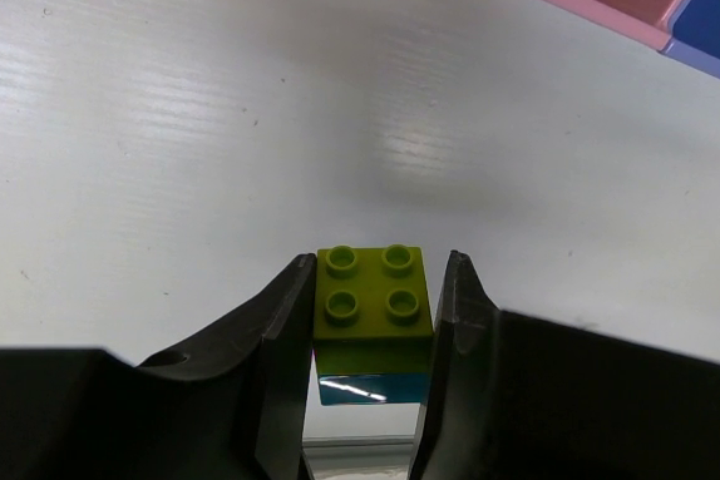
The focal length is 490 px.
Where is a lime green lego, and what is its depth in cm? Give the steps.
Location: (371, 297)
Edge pixels: (371, 249), (374, 374)
Size in pixels = √((374 − 371)² + (374 − 249)²) = 125 px
Physical size ≈ 3.6 cm
Depth = focal length × physical size / size in pixels = 490 × 3.6 / 125 = 14.1 cm
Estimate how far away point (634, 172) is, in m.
0.259
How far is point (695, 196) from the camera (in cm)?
28.2
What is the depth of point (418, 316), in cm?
13.4
